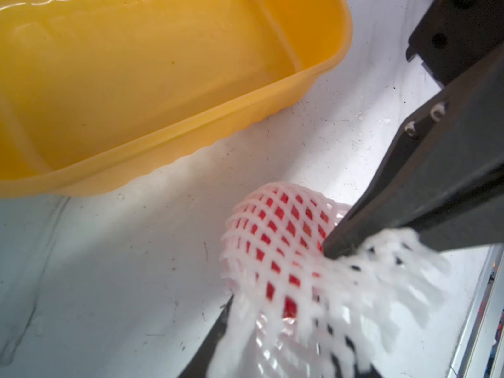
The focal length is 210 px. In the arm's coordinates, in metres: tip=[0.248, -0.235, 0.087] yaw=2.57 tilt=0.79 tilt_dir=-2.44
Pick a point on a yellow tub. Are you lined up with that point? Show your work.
Yellow tub: at (118, 83)
Going straight down, the gripper lands at: (256, 284)
Gap right in the picture ≈ -0.108 m
Gap up in the picture ≈ 0.134 m
Picture right, in the arm's axes = (cos(yaw), sin(yaw)) = (cos(2.57), sin(2.57)) = (-0.841, 0.541)
Picture up, in the arm's axes = (-sin(yaw), cos(yaw)) = (-0.541, -0.841)
Move = gap right * picture right + gap up * picture up = -0.108 * (-0.841, 0.541) + 0.134 * (-0.541, -0.841) = (0.018, -0.171) m
Target = tip + move = (0.248, -0.235) + (0.018, -0.171) = (0.266, -0.406) m
Distance to move = sqrt(0.018^2 + (-0.171)^2) = 0.172 m
Lined up (within 0.02 m)? 0.172 >= 0.02, so no
